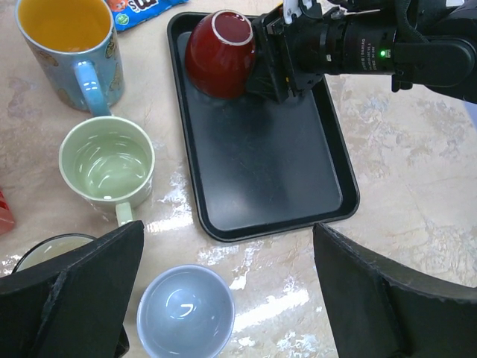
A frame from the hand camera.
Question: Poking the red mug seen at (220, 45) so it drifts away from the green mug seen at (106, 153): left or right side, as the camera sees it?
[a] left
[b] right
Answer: [a]

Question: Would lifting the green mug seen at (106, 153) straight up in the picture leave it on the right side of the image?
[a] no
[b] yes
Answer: [a]

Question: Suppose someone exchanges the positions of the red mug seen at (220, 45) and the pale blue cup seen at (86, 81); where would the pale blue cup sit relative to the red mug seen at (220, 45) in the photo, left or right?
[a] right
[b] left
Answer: [a]

